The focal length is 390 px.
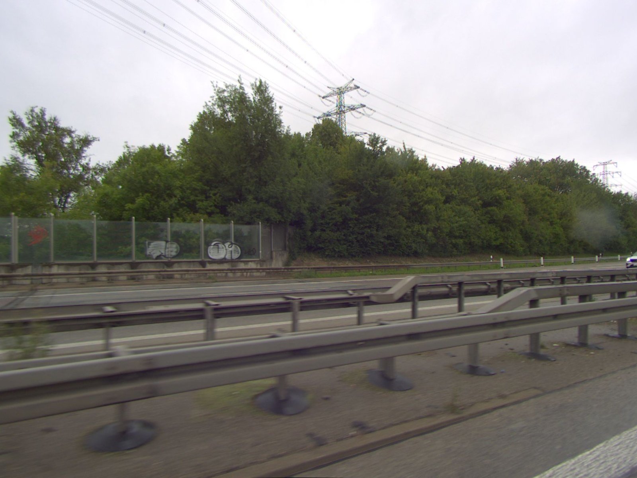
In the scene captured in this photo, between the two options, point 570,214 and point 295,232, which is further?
point 570,214

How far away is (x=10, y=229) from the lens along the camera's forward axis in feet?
74.4

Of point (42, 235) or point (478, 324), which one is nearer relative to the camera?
point (478, 324)

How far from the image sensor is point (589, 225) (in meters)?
69.2

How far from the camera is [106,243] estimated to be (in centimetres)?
2623

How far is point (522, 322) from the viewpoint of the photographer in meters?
4.91

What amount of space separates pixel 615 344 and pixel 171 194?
2726 cm

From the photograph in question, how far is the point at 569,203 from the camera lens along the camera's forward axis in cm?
6657

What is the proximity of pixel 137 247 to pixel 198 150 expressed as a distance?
25.8 ft

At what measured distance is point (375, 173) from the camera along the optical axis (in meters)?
33.9

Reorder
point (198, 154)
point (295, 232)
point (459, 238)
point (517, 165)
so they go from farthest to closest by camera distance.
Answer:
point (517, 165), point (459, 238), point (295, 232), point (198, 154)

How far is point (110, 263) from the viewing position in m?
21.7

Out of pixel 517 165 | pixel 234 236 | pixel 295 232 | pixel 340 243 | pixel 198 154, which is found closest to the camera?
pixel 234 236

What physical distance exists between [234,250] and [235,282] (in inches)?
278

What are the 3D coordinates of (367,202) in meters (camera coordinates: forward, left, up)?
(35.22, -4.31, 3.11)

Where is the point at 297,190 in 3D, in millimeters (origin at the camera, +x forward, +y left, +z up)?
(29543, 1595, 3527)

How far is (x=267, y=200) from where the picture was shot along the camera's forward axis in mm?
29087

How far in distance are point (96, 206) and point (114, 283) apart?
35.7 ft

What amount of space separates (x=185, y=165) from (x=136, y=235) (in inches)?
233

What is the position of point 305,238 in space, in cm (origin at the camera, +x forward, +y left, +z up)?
(3318, 111, 7)

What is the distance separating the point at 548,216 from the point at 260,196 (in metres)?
54.5

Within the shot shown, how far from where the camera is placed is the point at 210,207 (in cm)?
2791
